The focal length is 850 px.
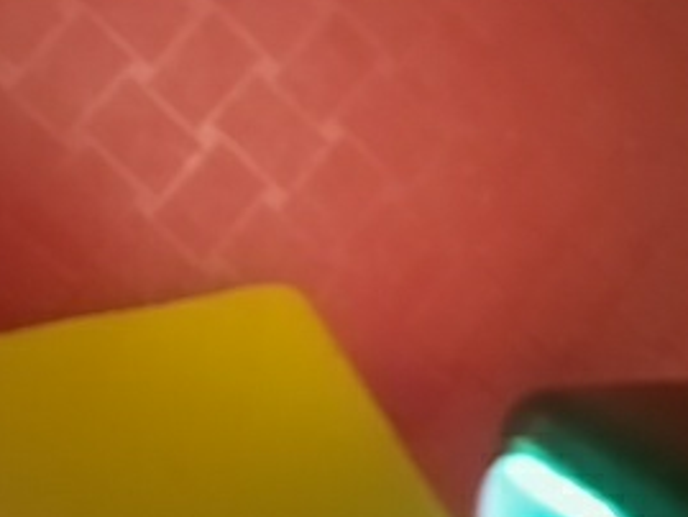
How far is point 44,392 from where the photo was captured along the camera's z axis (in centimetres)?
6.0

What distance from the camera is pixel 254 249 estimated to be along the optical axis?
0.08 m

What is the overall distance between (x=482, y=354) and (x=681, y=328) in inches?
0.92

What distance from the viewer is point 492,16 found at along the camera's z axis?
0.08 m

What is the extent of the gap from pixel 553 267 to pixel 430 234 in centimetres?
1.4

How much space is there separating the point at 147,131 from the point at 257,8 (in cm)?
1.5

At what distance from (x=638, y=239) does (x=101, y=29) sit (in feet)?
0.19

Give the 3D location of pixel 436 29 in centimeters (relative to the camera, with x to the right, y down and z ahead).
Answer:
(0.9, -2.2, 8.2)

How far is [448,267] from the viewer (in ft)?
0.28

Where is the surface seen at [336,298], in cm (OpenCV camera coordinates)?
(-0.1, 0.4, 8.0)

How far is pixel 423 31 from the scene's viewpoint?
0.08 meters

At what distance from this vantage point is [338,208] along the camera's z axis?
8.0cm

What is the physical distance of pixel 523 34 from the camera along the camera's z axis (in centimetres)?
8.5

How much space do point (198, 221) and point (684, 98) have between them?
5.3cm

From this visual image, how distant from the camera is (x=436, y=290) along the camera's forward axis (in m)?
0.08

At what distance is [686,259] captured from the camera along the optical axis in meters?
0.09

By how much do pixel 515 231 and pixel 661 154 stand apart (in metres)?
0.02

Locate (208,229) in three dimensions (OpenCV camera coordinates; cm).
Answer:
(-1.2, -0.3, 7.6)
